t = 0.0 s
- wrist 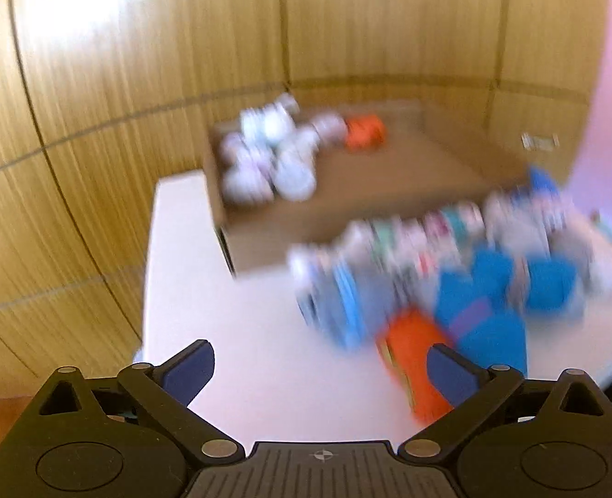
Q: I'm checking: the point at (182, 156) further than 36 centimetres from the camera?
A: Yes.
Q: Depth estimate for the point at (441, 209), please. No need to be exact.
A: Roughly 28 centimetres.
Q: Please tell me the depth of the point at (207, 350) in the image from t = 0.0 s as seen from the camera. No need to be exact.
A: Roughly 12 centimetres.
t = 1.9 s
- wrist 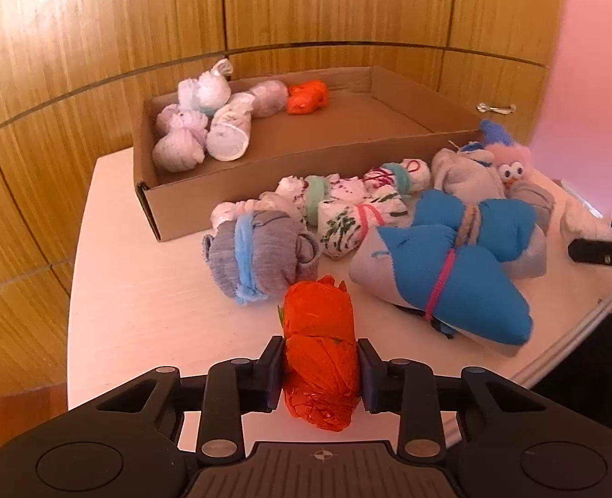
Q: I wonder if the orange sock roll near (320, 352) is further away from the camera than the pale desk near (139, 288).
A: No.
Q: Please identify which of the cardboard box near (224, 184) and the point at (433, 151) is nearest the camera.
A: The cardboard box near (224, 184).
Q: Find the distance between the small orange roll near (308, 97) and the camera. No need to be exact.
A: Roughly 38 centimetres.
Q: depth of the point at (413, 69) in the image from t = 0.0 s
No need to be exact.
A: Roughly 43 centimetres.
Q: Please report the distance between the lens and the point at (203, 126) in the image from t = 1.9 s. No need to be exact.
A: Roughly 30 centimetres.
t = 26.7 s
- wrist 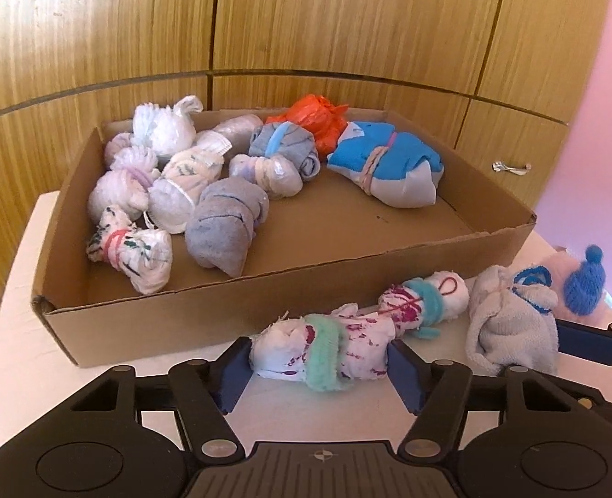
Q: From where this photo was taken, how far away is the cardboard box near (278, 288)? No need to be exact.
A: Roughly 16 centimetres.
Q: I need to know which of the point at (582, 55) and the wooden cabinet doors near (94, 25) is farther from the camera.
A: The point at (582, 55).
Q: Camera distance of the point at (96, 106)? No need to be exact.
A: Roughly 27 centimetres.
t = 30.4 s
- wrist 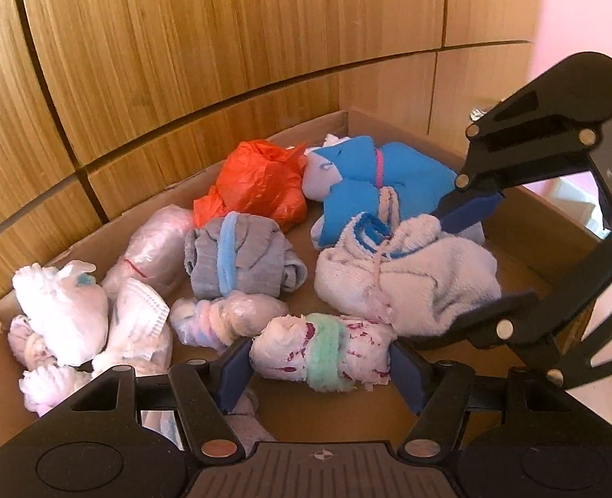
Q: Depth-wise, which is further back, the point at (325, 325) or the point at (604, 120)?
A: The point at (325, 325).
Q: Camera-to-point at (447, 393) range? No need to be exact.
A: Roughly 8 centimetres.
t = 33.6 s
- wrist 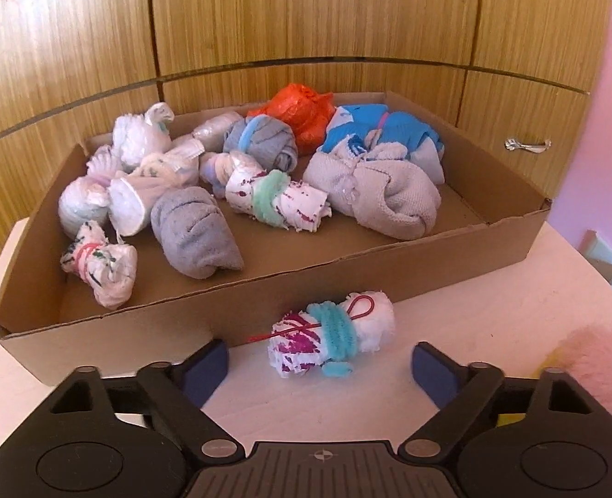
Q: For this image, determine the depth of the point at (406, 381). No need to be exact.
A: Roughly 14 centimetres.
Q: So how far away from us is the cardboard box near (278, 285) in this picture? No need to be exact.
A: Roughly 13 centimetres.
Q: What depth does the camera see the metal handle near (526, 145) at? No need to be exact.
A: Roughly 44 centimetres.
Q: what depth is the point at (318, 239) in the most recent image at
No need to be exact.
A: Roughly 21 centimetres.
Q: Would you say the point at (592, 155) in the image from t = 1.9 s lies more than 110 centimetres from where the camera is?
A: No.
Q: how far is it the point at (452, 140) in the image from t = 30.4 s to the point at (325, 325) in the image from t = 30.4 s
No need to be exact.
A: Roughly 39 centimetres.
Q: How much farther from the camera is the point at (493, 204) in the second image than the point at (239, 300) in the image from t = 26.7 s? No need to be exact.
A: 3 centimetres.
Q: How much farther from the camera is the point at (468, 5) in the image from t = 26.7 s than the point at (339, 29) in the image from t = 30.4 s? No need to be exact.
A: 8 centimetres.
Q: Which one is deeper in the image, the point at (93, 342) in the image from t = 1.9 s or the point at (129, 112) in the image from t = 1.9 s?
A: The point at (129, 112) in the image from t = 1.9 s.
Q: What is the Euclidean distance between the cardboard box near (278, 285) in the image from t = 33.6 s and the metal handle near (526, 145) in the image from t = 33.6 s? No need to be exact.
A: Roughly 50 centimetres.
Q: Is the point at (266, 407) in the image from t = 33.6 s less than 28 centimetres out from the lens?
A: Yes.
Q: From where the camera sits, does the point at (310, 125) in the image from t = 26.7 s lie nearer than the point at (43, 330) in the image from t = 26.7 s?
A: No.
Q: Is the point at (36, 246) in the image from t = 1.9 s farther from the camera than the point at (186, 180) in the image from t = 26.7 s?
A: Yes.
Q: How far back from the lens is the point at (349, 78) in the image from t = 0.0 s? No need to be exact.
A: Roughly 43 centimetres.
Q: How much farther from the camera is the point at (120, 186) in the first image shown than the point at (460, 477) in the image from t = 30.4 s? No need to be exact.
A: 41 centimetres.
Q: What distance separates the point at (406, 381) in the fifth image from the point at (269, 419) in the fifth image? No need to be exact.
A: Roughly 6 centimetres.
